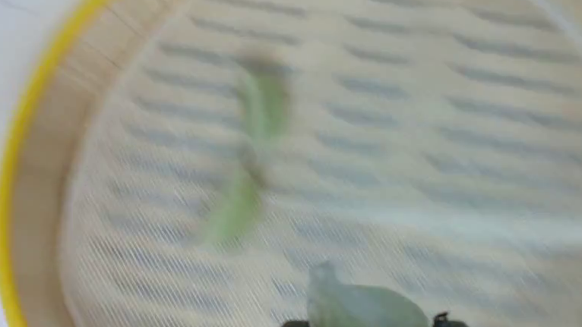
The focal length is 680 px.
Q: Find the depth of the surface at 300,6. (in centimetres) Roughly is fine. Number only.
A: 30
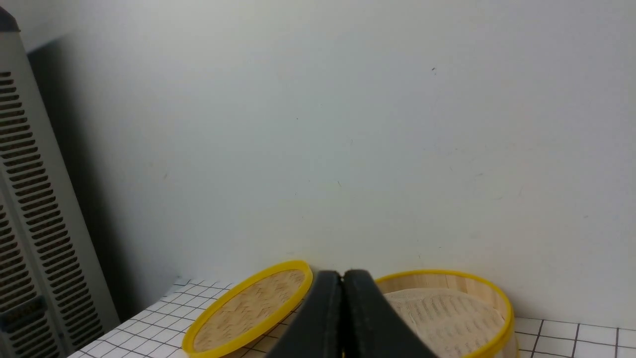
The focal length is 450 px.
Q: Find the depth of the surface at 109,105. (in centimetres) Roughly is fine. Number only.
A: 105
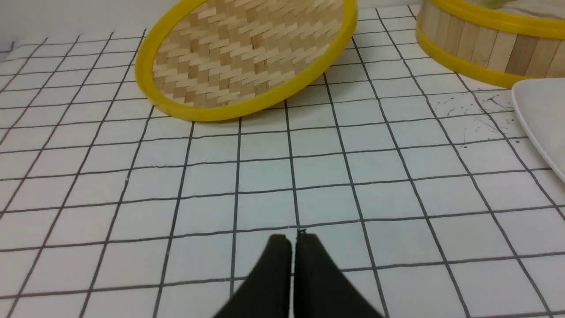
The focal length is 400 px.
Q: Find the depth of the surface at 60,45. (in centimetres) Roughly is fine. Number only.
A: 57
